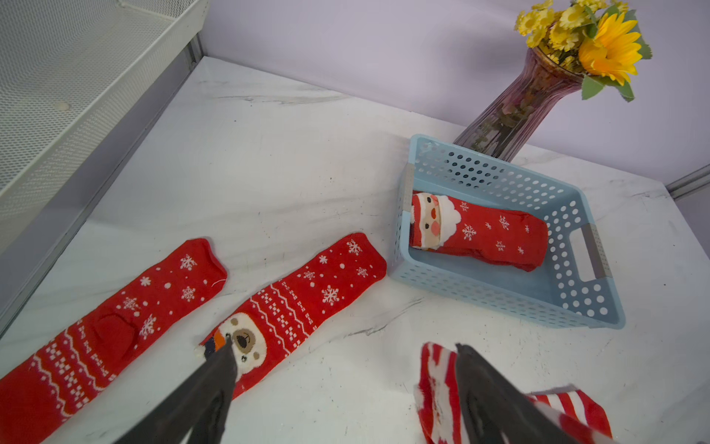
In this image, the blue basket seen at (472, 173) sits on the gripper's right.
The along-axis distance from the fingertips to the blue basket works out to 13.7 inches.
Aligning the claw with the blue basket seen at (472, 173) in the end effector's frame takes 8.2 inches to the right and 1.5 inches down.
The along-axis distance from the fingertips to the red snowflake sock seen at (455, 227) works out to 10.3 inches.
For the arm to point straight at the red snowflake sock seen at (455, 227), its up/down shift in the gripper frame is 3.5 inches down.
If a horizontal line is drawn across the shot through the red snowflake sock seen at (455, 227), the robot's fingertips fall below it.
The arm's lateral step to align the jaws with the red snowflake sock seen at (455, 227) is 6.2 inches to the right.
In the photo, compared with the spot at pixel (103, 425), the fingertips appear higher.
